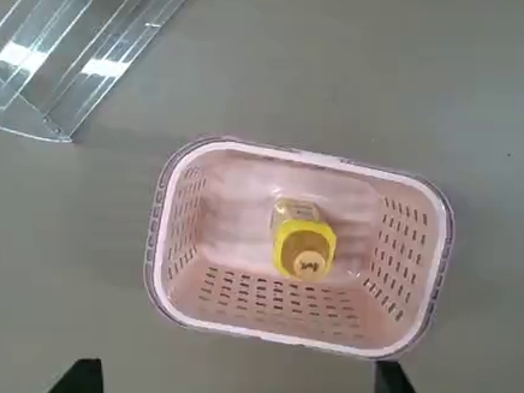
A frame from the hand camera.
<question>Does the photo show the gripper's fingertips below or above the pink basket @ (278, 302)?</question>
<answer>Below</answer>
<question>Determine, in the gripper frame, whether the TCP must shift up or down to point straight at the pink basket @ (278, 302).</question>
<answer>Down</answer>
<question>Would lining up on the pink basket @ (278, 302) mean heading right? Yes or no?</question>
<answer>Yes</answer>
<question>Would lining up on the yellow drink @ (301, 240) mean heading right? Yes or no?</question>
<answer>Yes</answer>
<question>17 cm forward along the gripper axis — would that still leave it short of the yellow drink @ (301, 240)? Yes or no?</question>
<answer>Yes</answer>
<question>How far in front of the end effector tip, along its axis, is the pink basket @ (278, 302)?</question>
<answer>Roughly 369 mm</answer>
